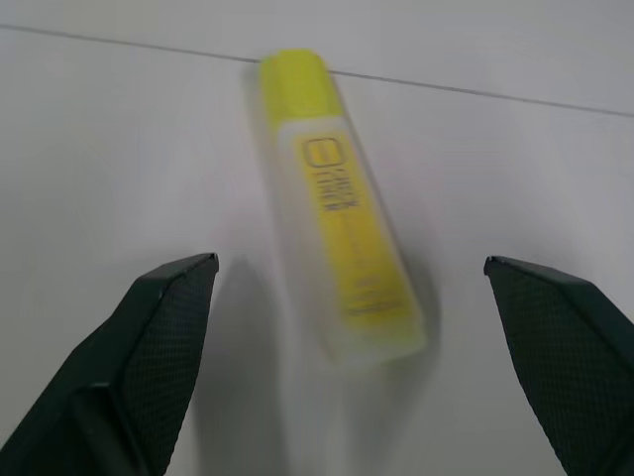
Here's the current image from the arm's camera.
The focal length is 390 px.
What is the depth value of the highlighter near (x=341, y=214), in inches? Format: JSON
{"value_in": 4.7}
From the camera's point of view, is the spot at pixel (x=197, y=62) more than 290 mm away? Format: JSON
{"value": false}
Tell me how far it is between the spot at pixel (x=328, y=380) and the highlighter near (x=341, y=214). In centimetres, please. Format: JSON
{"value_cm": 4.8}
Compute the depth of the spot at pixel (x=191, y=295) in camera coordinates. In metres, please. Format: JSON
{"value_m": 0.082}
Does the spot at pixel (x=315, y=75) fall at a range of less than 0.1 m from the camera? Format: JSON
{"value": false}
